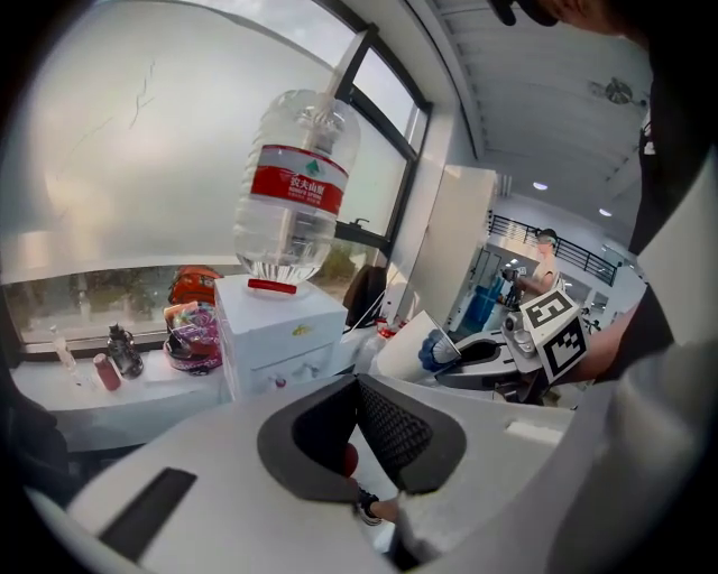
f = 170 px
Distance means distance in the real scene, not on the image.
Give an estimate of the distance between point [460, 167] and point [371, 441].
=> Somewhere around 170.8cm.
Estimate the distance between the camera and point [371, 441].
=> About 7.5cm.
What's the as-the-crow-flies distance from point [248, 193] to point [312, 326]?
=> About 32.1cm, straight-line.
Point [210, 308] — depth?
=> Somewhere near 54.8cm.
